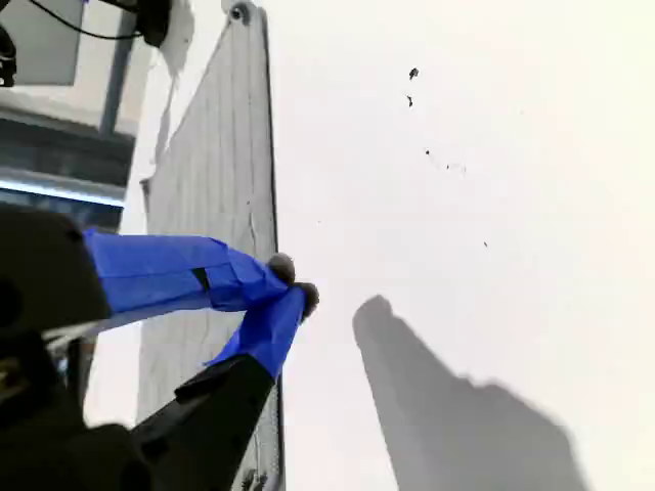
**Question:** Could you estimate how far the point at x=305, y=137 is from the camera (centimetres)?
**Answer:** 20.2

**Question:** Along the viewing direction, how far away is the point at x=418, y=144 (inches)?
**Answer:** 5.6

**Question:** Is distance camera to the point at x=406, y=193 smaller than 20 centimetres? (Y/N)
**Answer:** Y

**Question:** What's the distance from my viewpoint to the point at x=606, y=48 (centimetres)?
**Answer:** 9.9

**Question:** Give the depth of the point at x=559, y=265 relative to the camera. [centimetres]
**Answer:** 10.3

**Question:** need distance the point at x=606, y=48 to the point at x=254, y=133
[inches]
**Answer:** 7.4

